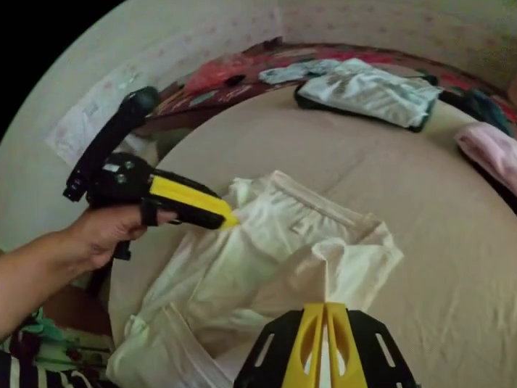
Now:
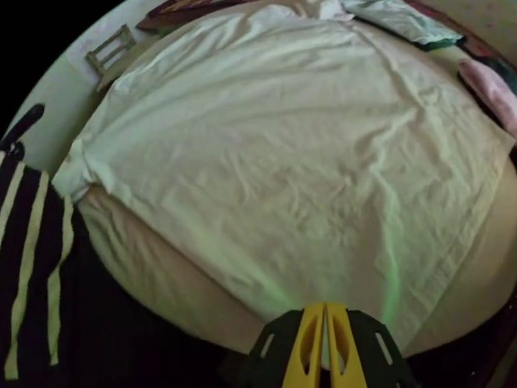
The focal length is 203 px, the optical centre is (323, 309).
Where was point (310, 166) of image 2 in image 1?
hidden
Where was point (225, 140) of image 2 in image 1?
hidden
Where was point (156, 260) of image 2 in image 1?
out of view
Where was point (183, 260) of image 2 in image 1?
out of view
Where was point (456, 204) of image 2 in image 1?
[496, 352]
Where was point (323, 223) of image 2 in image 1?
out of view
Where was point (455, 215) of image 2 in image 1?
[495, 365]
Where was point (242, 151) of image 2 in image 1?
hidden
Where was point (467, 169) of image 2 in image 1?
[502, 299]
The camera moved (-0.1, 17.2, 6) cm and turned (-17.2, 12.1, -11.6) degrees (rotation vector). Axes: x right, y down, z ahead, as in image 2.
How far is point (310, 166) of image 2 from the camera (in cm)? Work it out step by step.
In image 1: hidden, so can't triangulate
Estimated depth ≈ 19.2 cm
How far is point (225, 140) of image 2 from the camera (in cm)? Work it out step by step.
In image 1: hidden, so can't triangulate
Estimated depth ≈ 17.5 cm
